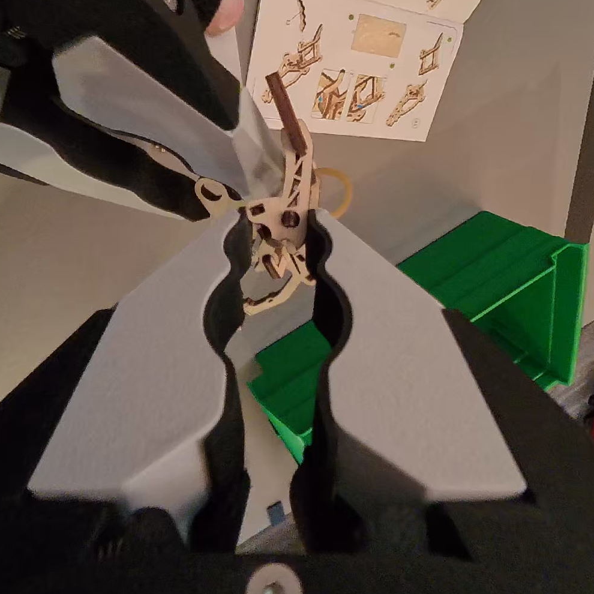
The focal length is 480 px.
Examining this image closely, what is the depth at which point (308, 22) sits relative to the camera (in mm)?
289

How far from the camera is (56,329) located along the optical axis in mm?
333

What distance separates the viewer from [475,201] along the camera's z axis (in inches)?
18.08

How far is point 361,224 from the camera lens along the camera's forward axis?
41.0 cm

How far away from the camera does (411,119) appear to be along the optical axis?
1.217 feet

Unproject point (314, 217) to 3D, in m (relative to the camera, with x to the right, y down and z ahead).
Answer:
(0.004, -0.022, 0.125)

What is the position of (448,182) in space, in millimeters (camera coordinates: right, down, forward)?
(134, -106, 429)

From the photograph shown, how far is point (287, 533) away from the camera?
219.7 centimetres

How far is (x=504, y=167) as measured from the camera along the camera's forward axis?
0.45 m

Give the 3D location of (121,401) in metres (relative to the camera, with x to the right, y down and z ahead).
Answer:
(-0.027, 0.015, 0.075)

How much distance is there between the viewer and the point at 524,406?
78 millimetres

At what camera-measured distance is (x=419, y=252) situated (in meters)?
0.46
